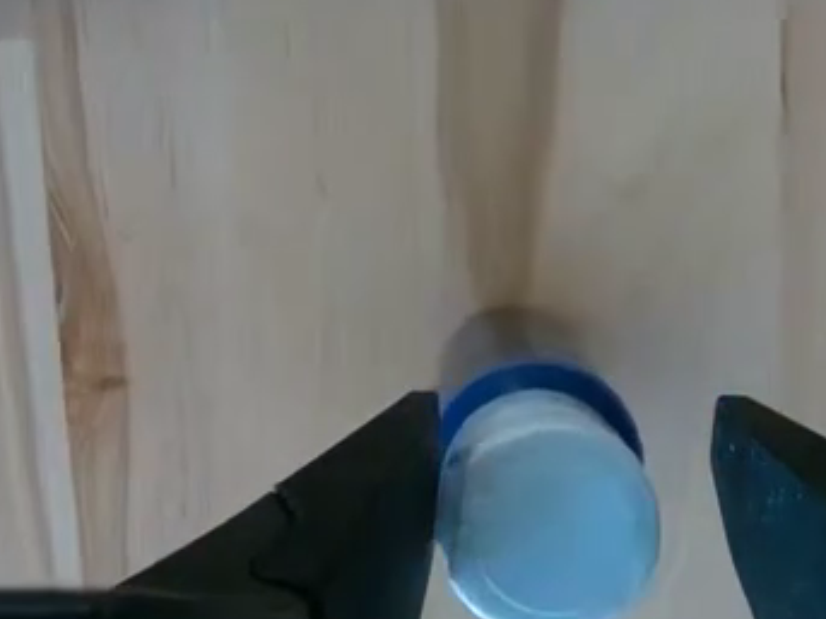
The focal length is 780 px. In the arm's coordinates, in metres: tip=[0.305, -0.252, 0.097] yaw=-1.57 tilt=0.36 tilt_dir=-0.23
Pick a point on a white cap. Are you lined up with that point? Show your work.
White cap: at (552, 528)
Spot straight below the gripper: (577, 440)
Gap right in the image ~ -0.006 m
Gap up in the image ~ -0.008 m
Image right, in the arm's axes = (cos(yaw), sin(yaw)) = (cos(-1.57), sin(-1.57)) = (0.001, -1.000)
Image up, in the arm's axes = (-sin(yaw), cos(yaw)) = (1.000, 0.001)
Move = gap right * image right + gap up * image up = -0.006 * (0.001, -1.000) + (-0.008) * (1.000, 0.001) = (-0.008, 0.006) m
Target = tip + move = (0.305, -0.252) + (-0.008, 0.006) = (0.297, -0.246) m
Length of the move = sqrt((-0.008)**2 + 0.006**2) = 0.010 m
Lined up (within 0.02 m)? 0.010 < 0.02, so yes
